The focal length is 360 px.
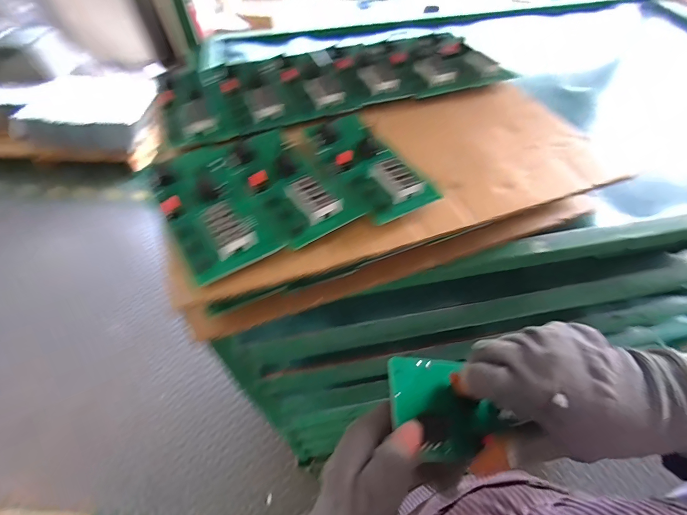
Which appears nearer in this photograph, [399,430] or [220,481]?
[399,430]

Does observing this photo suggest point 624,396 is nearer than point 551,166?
Yes

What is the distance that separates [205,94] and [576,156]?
1.202 feet

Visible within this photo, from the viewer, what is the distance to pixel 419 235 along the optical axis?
0.902 ft

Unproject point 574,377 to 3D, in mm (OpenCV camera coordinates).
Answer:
(127, 66, 197)

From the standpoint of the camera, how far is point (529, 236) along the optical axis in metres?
0.34

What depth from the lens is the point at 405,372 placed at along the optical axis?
0.846 ft

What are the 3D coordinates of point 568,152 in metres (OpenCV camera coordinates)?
(0.209, -0.098, 0.333)

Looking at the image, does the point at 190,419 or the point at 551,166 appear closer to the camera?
the point at 551,166

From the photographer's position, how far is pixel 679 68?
0.67m

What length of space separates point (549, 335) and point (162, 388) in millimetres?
1359

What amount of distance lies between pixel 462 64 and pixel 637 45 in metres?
0.59

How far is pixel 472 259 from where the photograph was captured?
1.092 feet

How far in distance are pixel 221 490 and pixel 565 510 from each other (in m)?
1.13

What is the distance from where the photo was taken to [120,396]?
124.8 cm

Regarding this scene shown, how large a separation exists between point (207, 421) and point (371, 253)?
1.22 metres

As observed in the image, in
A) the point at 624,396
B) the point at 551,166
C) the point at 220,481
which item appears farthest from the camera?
the point at 220,481

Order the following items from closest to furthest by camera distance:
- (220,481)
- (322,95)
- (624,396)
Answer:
(624,396) → (322,95) → (220,481)

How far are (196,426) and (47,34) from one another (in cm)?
236.4

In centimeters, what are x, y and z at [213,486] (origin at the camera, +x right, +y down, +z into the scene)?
(-41.2, 72.3, 113.2)

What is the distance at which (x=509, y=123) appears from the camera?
367mm

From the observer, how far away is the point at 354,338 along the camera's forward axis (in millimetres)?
422

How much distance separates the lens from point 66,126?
193.1cm
